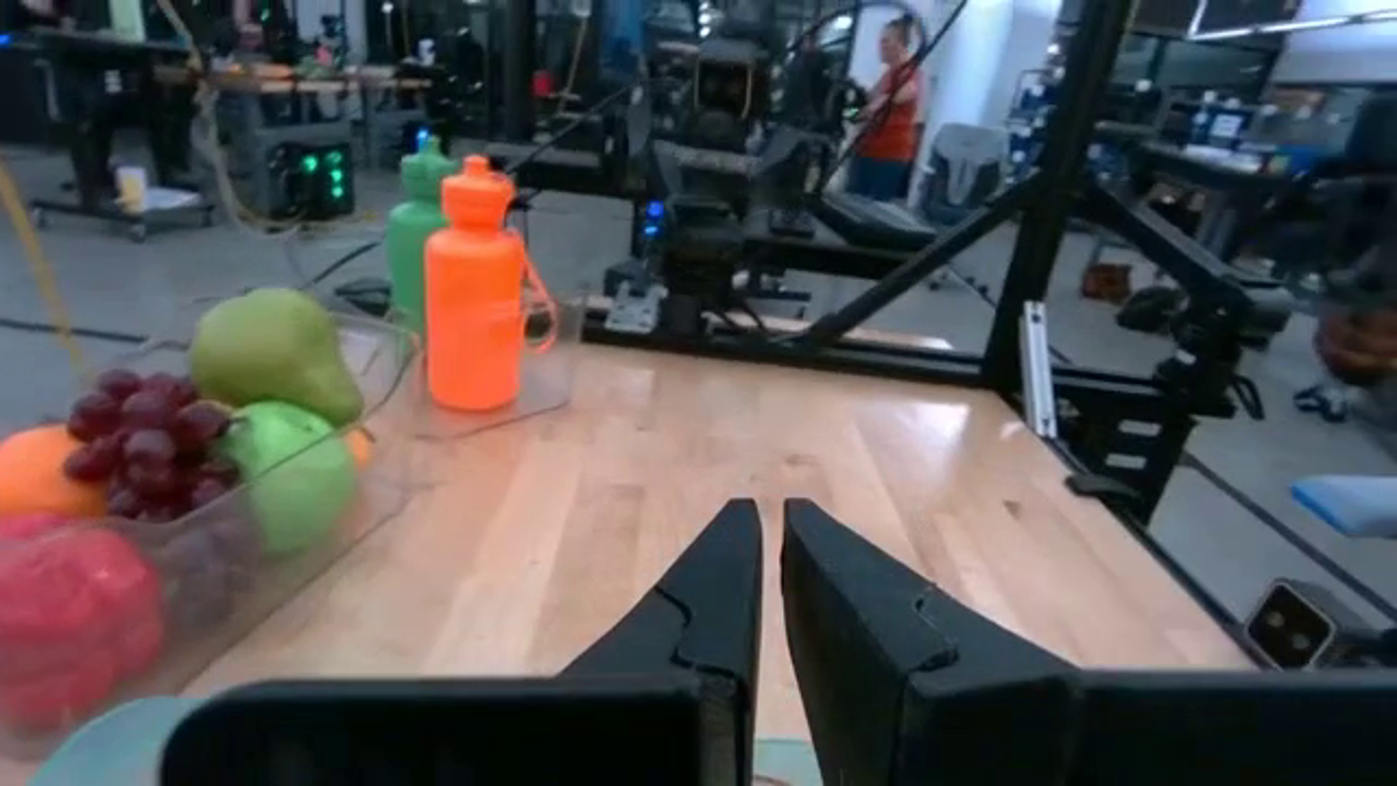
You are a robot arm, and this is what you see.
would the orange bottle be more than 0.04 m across yes
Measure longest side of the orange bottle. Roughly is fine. 0.20 m
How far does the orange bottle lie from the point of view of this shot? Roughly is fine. 0.53 m
